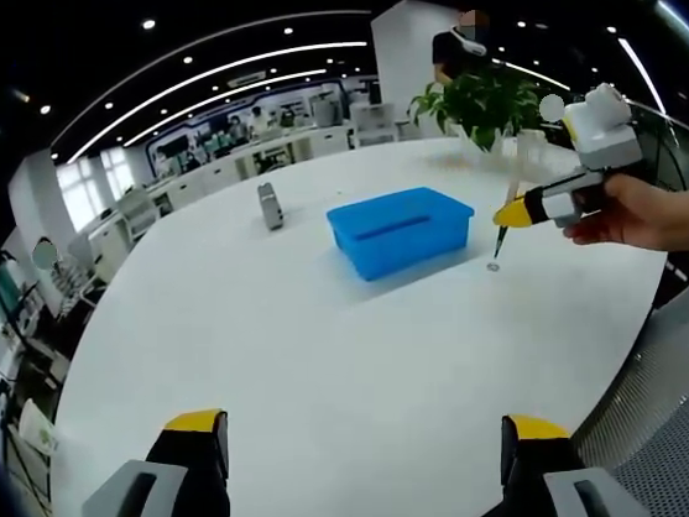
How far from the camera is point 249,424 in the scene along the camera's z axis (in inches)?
6.81

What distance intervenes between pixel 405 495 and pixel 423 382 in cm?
9.1

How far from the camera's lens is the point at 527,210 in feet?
0.67

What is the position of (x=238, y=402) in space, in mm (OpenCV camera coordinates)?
(-98, 124, 193)

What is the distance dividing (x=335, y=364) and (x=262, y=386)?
7.0 cm

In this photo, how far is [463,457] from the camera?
12.3cm

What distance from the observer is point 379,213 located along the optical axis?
1.261 ft

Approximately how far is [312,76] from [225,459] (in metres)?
6.23

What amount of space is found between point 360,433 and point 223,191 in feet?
3.29

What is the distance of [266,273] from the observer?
358mm

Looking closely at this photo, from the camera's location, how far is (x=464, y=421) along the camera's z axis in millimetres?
146

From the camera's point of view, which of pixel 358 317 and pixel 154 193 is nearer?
pixel 358 317

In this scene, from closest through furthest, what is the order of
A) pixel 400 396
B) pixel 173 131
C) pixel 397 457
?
pixel 397 457
pixel 400 396
pixel 173 131

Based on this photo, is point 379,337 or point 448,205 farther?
point 448,205

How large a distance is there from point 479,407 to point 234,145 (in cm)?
589.2

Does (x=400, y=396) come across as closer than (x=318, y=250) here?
Yes

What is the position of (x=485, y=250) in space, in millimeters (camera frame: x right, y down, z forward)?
(187, -15, 312)

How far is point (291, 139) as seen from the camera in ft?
8.48

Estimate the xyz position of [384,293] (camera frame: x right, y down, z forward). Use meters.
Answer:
(0.043, 0.038, 0.279)

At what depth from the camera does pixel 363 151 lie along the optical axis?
1.02 metres

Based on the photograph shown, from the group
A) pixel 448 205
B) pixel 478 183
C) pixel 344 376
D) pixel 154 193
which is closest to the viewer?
pixel 344 376

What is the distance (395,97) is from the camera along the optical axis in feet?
9.70

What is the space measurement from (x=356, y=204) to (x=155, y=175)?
222.40 inches
